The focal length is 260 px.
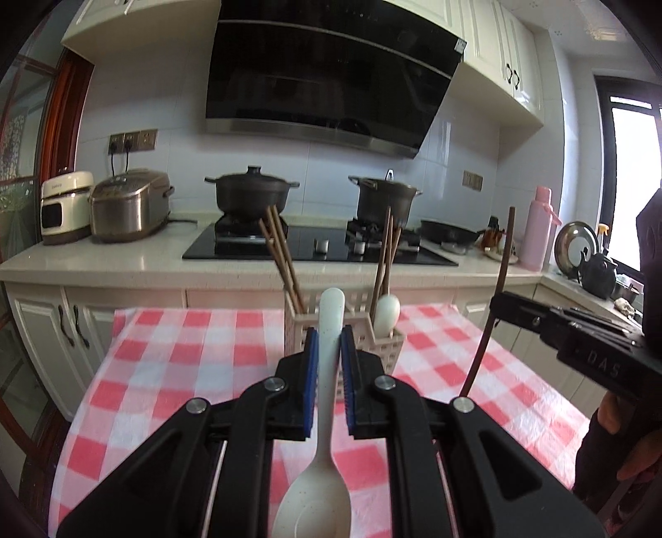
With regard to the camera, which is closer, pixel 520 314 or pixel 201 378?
pixel 520 314

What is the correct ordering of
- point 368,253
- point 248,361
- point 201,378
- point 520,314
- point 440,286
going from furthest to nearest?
point 368,253 → point 440,286 → point 248,361 → point 201,378 → point 520,314

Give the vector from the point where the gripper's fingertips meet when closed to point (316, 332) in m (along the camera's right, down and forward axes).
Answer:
(-0.006, -0.007, -0.014)

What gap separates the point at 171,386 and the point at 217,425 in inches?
12.49

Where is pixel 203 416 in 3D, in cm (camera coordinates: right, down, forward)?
(-3.8, 4.4, 6.1)

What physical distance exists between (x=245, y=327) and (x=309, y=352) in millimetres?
410

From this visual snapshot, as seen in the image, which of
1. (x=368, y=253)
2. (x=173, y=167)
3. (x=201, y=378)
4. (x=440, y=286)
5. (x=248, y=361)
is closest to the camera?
(x=201, y=378)

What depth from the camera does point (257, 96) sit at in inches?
27.98

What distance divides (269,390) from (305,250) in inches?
24.11

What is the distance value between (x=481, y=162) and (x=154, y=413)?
1.75 m

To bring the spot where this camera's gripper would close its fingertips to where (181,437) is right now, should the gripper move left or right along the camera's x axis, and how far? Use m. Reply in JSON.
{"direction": "left", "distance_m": 0.043}

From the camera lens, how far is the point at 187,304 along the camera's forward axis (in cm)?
49.7

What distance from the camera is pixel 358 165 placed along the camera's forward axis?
42.13 inches

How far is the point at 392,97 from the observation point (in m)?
0.79

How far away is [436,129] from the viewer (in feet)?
3.62

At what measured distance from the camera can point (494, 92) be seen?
79.7 centimetres

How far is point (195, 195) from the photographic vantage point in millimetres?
917

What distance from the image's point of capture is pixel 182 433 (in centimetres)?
5.2

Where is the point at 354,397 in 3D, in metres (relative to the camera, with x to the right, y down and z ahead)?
(0.008, 0.040, 0.074)

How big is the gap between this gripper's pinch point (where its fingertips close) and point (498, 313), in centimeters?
11.4

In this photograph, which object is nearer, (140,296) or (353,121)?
(140,296)

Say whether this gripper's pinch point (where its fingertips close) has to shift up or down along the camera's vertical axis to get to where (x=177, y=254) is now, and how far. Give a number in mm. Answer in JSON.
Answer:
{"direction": "up", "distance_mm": 79}

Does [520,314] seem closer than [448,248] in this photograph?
Yes

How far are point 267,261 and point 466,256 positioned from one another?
2.529 feet

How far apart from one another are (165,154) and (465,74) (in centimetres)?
133.4

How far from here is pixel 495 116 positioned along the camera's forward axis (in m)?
1.08

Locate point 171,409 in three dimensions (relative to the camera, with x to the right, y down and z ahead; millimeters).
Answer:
(-208, 179, 252)
